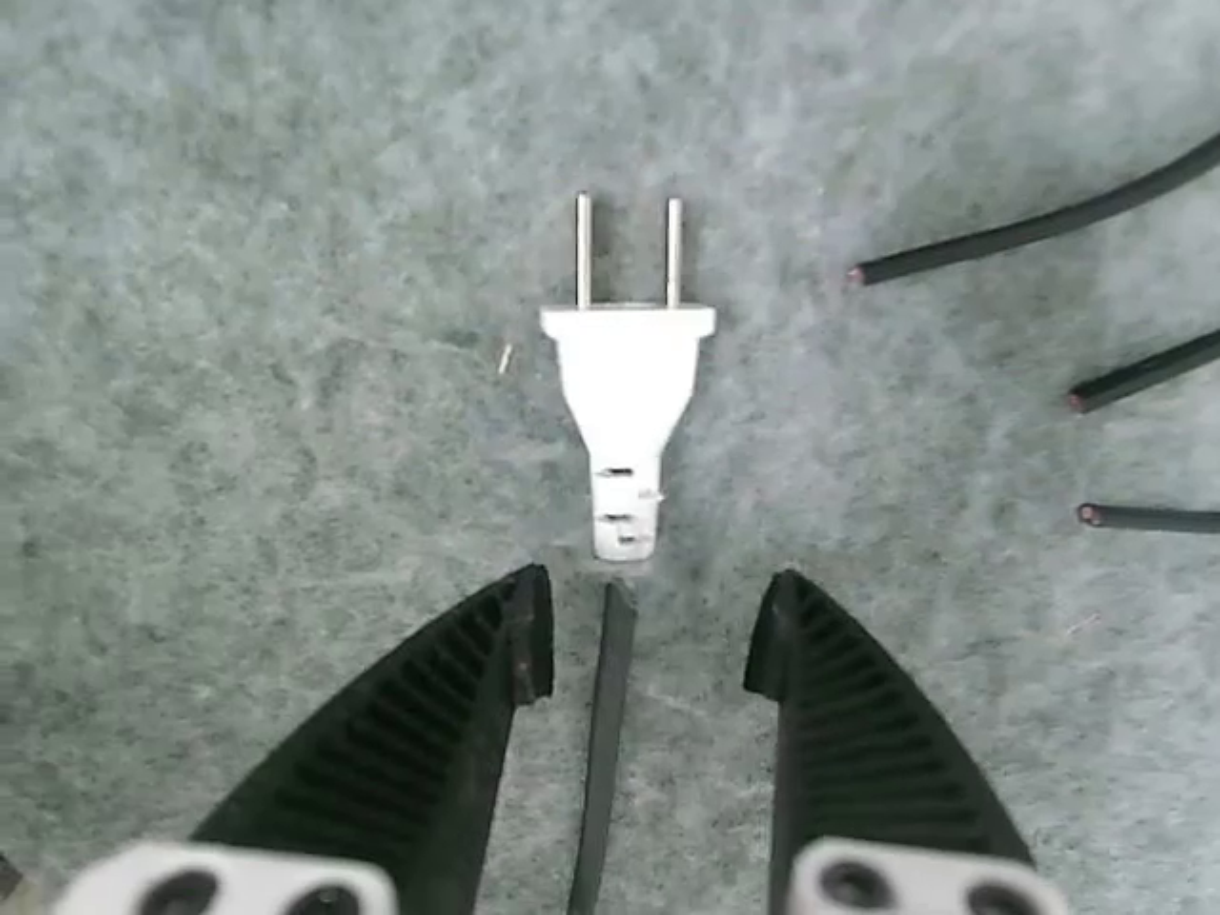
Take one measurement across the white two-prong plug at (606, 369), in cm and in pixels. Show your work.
Real span ≈ 2.1 cm
Edge pixels: (559, 357), (691, 393)
Span in pixels = √((691 - 559)² + (393 - 357)²) = 137 px
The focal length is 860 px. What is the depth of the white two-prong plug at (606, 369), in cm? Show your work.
Depth = focal length × real span / span in pixels = 860 × 2.1 / 137 = 13.2 cm
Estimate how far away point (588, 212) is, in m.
0.125
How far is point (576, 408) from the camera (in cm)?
13.0
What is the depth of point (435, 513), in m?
0.142
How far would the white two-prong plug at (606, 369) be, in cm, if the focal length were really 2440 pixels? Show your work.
Depth = focal length × real span / span in pixels = 2440 × 2.1 / 137 = 37.4 cm
